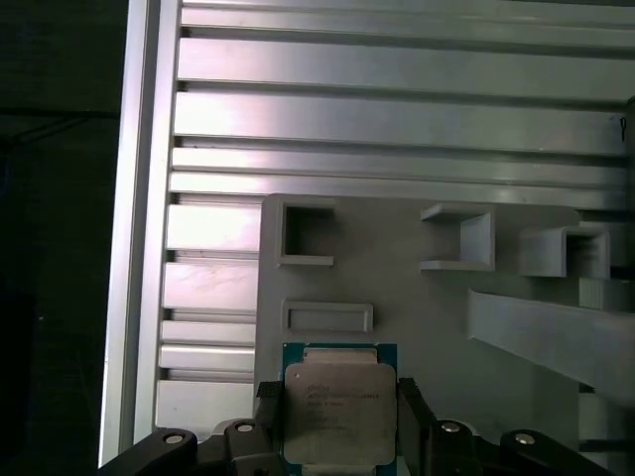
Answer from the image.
What's the distance from my viewpoint to the cpu at (340,409)? Tell me briefly.
149 mm, roughly.
Where along the depth axis is the slatted metal table at (397,109), counting from the camera? Tell me briefly.
278 mm or so.
How far back from the lens is pixel (380,232)? Tell me briefly.
I'd say 266 mm.
Say which is nearer to the lens: pixel (514,344) or pixel (543,259). Tell me briefly.
Pixel (514,344) is in front.
Report the depth difference of pixel (113,42) with respect to pixel (173,193). Tell me briefly.
876 mm farther.
Tell me if pixel (293,300) is beyond 380 mm from the camera. Return a boolean.
false
